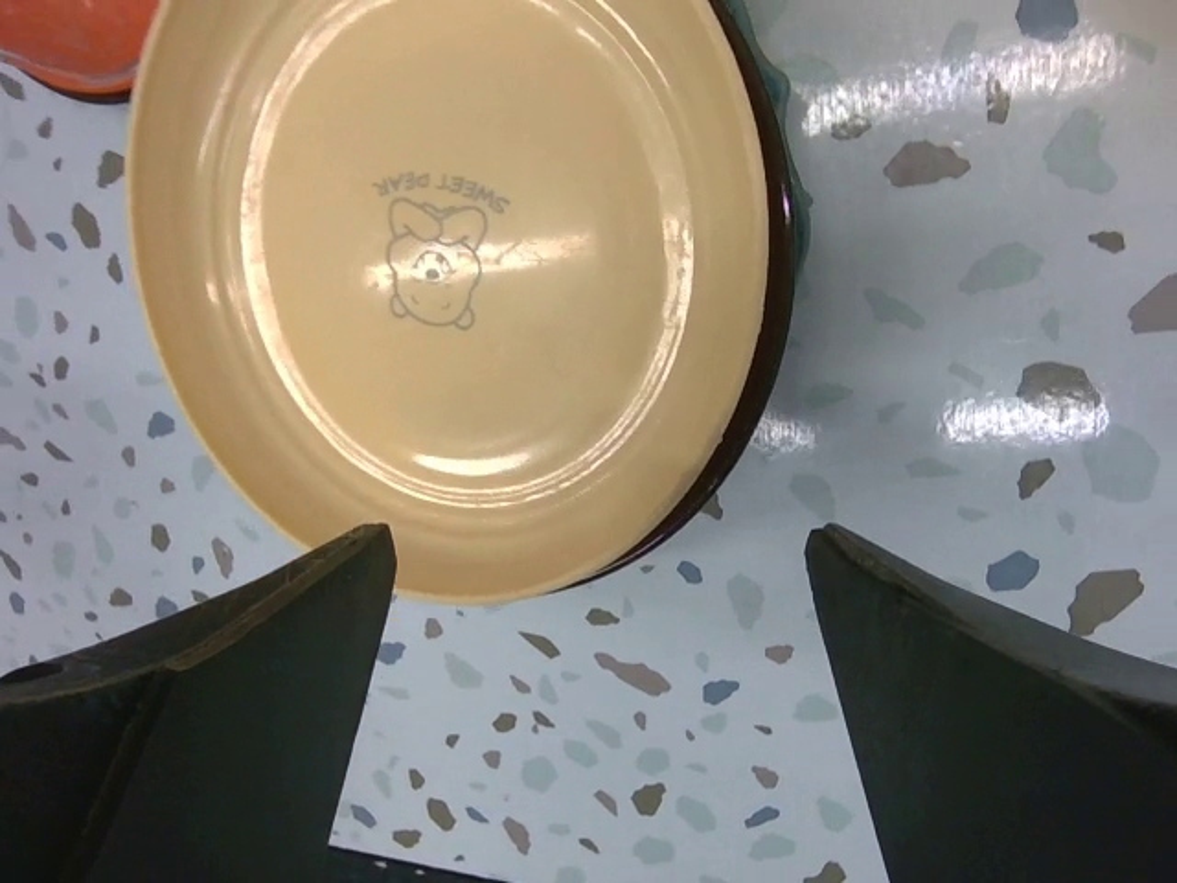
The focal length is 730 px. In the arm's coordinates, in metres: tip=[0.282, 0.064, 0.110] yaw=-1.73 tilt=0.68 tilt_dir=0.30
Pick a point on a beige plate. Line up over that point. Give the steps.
Beige plate: pixel (451, 238)
Spot straight below the gripper: (646, 486)
Error right in the image ≈ -0.062 m
Error up in the image ≈ 0.061 m
Image right, in the arm's axes = (cos(yaw), sin(yaw)) = (cos(-1.73), sin(-1.73)) = (-0.159, -0.987)
Image up, in the arm's axes = (-sin(yaw), cos(yaw)) = (0.987, -0.159)
Move = error right · image right + error up · image up = -0.062 · (-0.159, -0.987) + 0.061 · (0.987, -0.159) = (0.070, 0.051) m
Target = tip + move = (0.282, 0.064) + (0.070, 0.051) = (0.352, 0.115) m
Distance to move = √(0.070² + 0.051²) = 0.087 m
Already lined up (within 0.02 m)? 0.087 ≥ 0.02, so no
